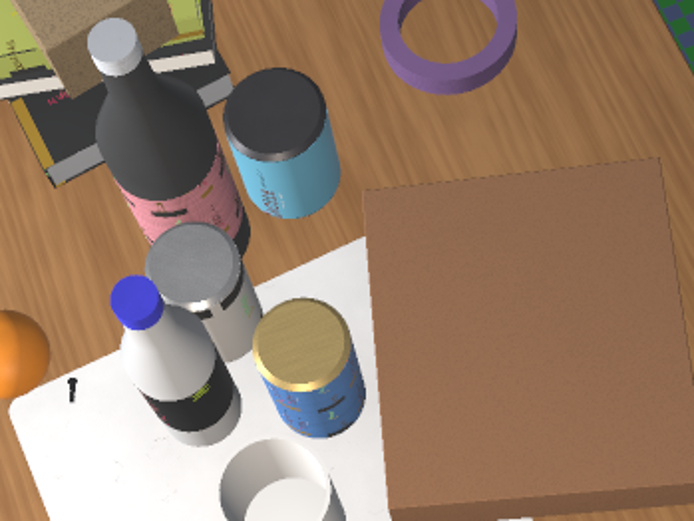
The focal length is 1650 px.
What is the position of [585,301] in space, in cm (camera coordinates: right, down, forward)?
(16.2, 2.8, 114.2)

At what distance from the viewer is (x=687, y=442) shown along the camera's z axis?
3.605 ft

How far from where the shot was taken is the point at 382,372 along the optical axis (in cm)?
113.6

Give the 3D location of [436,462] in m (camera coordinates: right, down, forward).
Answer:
(0.060, 0.135, 1.109)

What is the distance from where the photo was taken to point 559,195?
117.2cm

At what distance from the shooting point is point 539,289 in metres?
1.15

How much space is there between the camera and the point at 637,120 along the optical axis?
125.9cm

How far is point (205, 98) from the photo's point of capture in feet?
4.22

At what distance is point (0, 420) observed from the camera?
1218mm

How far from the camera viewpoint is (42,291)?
4.115ft

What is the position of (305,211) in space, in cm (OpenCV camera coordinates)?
(-3.2, -3.7, 124.4)

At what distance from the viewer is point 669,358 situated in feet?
3.68
